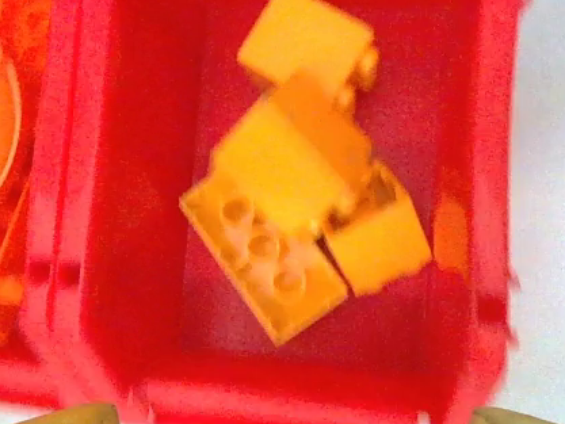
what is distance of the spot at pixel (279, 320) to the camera Around 18.4 cm.
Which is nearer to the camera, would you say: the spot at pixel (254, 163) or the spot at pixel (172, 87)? The spot at pixel (254, 163).
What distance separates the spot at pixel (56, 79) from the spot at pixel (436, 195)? Around 13.2 cm.
